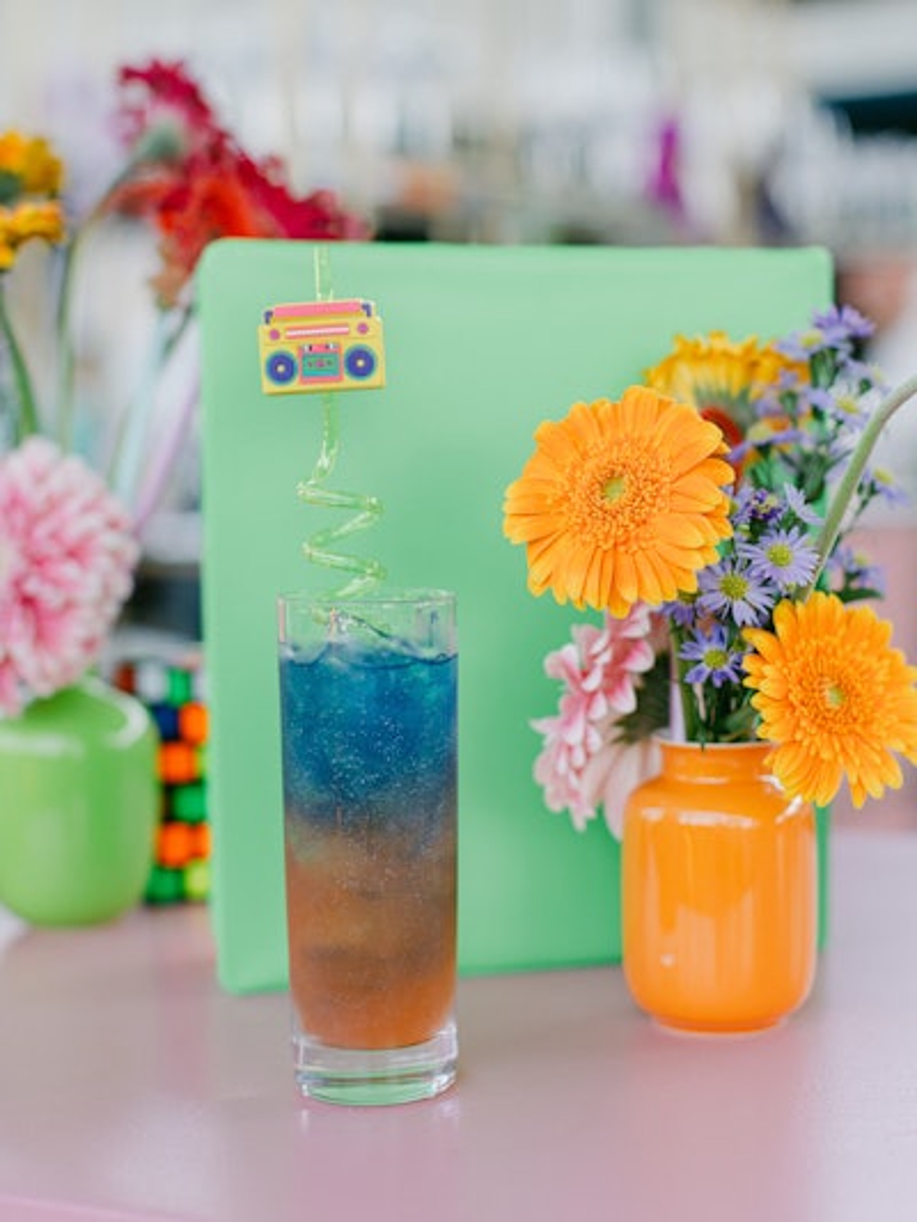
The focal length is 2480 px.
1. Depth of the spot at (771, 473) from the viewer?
Approximately 84.8 centimeters.
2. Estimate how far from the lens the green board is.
Depth: 86.3 centimeters.
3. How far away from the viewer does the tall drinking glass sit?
The camera is 76.1 centimeters from the tall drinking glass.
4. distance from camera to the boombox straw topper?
Close to 77.6 centimeters.
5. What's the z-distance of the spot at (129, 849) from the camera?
Somewhere near 95.4 centimeters.
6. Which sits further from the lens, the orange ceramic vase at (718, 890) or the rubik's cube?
Farther: the rubik's cube
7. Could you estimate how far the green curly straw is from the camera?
Its depth is about 80.7 centimeters.
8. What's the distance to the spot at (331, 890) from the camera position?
The camera is 76.4 centimeters from the spot at (331, 890).
